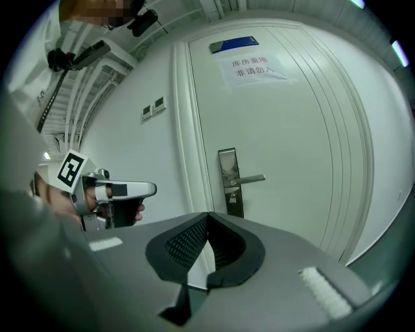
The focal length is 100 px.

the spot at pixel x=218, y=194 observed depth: 412 mm
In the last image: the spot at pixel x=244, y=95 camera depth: 353 mm
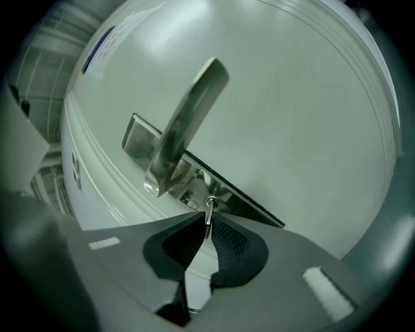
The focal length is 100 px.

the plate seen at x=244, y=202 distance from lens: 121 mm
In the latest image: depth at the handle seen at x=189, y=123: 61 mm
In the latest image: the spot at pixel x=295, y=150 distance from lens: 103 mm
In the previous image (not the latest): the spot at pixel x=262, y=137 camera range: 345 mm
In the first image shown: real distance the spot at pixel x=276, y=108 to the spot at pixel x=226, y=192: 402 mm
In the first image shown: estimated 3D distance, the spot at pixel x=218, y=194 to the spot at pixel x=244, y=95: 441 mm
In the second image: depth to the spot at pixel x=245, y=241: 55 mm
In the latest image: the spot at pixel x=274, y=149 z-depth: 109 mm
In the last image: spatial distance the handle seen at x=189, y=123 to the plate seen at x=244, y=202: 115 mm
